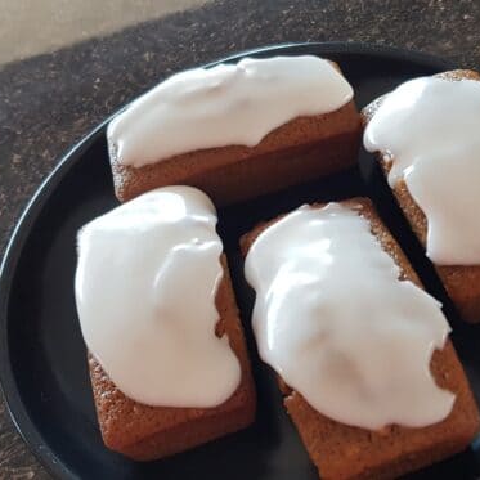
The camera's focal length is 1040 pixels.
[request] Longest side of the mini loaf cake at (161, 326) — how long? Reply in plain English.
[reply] close to 8.6 centimetres
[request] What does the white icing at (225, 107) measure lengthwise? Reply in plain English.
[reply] Probably 9.2 centimetres.
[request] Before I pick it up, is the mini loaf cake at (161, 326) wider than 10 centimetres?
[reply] No.
